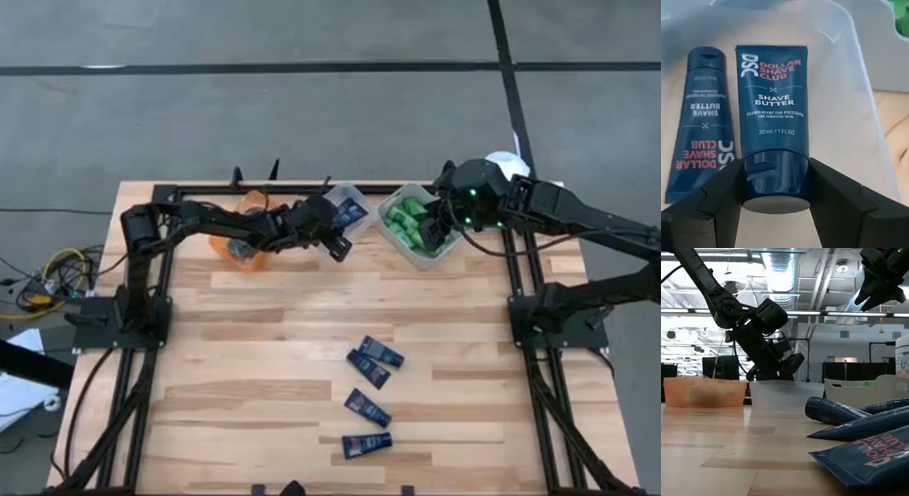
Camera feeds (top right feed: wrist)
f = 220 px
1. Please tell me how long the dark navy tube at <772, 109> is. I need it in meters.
0.082
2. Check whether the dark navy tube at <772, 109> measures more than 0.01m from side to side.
Yes
